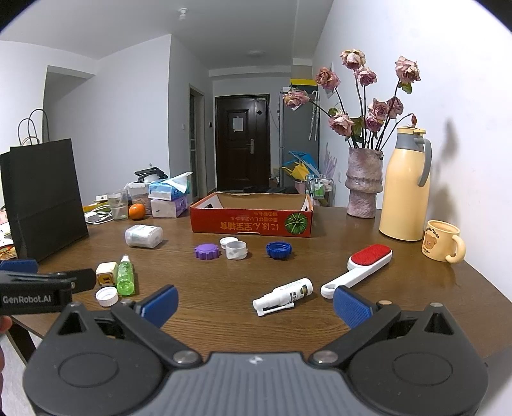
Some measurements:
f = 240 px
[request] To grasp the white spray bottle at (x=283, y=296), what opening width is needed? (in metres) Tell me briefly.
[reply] The white spray bottle at (x=283, y=296) is roughly 0.034m across.
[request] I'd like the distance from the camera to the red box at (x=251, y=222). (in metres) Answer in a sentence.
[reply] Seen from the camera, the red box at (x=251, y=222) lies at a depth of 0.610m.
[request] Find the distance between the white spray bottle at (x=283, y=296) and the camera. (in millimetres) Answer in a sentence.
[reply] The z-distance from the camera to the white spray bottle at (x=283, y=296) is 333mm.
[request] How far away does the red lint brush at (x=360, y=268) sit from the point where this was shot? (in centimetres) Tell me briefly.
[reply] The depth of the red lint brush at (x=360, y=268) is 39.6cm.
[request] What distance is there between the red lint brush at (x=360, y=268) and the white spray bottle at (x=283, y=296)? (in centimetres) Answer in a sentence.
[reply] Taking depth into account, the red lint brush at (x=360, y=268) and the white spray bottle at (x=283, y=296) are 16.1cm apart.
